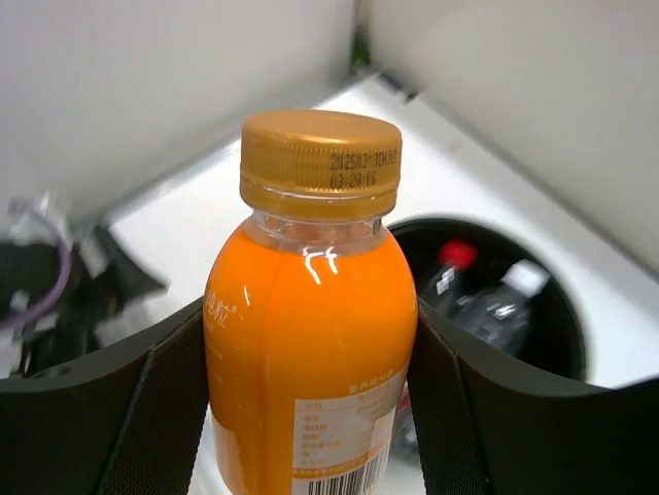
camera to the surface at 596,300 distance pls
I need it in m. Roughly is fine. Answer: It's roughly 0.63 m from the lens.
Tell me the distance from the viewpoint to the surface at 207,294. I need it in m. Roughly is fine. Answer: Its depth is about 0.11 m.
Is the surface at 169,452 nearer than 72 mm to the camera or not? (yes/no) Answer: no
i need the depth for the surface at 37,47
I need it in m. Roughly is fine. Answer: About 0.55 m.
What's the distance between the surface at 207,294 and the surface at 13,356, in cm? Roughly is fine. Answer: 52 cm
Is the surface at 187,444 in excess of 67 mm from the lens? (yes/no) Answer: yes
